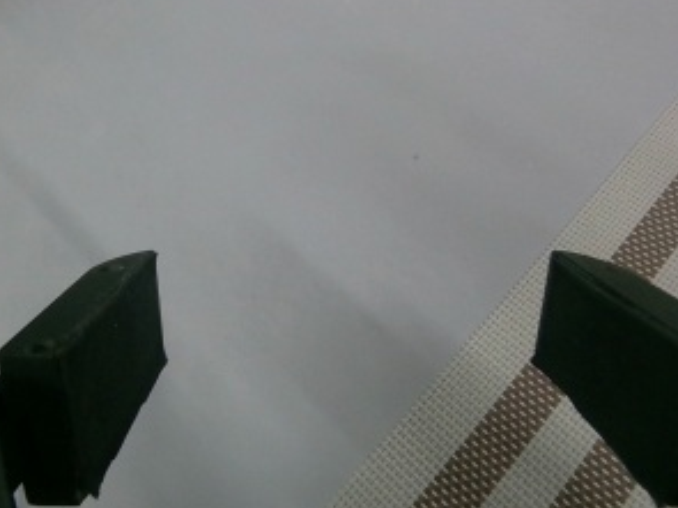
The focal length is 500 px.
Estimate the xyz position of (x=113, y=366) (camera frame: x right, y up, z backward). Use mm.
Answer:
(-34, -17, -73)

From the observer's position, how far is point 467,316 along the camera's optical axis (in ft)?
0.463

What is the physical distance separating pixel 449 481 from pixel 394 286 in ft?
0.172

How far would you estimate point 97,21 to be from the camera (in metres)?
0.200

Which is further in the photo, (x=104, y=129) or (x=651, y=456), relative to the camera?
(x=104, y=129)

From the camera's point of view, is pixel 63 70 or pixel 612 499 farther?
pixel 63 70

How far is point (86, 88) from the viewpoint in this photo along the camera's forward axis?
0.185 meters

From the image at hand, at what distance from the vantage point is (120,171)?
0.168 meters

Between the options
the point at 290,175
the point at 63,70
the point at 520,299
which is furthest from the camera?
the point at 63,70

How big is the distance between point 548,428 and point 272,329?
0.076 m

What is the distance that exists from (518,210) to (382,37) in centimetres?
8.4

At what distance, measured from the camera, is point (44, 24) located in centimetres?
20.2

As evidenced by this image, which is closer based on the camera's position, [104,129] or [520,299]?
[520,299]

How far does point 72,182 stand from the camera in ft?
0.548

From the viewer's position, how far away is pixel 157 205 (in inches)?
6.36

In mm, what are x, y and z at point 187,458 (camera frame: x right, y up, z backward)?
(-40, -53, -128)

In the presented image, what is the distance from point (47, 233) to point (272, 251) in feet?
0.251

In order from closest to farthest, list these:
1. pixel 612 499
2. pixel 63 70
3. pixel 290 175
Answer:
1. pixel 612 499
2. pixel 290 175
3. pixel 63 70

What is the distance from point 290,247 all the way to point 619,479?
10.3 centimetres

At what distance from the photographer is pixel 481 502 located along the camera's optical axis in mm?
121

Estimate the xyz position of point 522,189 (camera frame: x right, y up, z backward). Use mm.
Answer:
(56, 20, -157)

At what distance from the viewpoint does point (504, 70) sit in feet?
0.582

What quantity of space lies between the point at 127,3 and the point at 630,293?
21.6 centimetres
